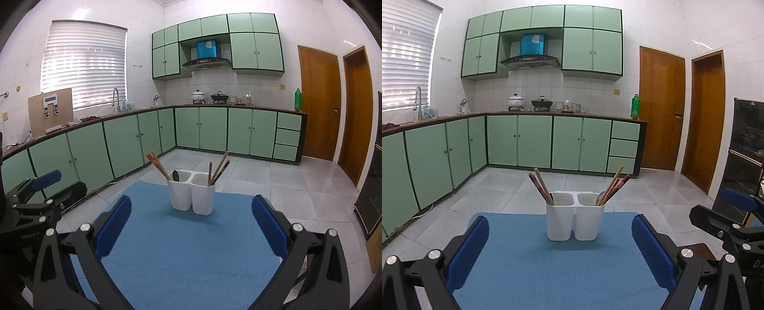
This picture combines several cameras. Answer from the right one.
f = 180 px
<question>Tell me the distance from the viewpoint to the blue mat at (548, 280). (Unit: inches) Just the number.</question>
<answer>12.1</answer>
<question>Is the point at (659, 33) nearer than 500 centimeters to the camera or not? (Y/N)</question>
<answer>Y</answer>
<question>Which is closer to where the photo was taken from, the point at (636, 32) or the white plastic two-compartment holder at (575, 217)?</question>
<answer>white plastic two-compartment holder at (575, 217)</answer>
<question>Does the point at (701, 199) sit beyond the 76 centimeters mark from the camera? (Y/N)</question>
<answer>Y</answer>
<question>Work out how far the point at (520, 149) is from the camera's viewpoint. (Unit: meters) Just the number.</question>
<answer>2.296</answer>
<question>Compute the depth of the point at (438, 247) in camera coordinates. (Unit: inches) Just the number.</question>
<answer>31.9</answer>
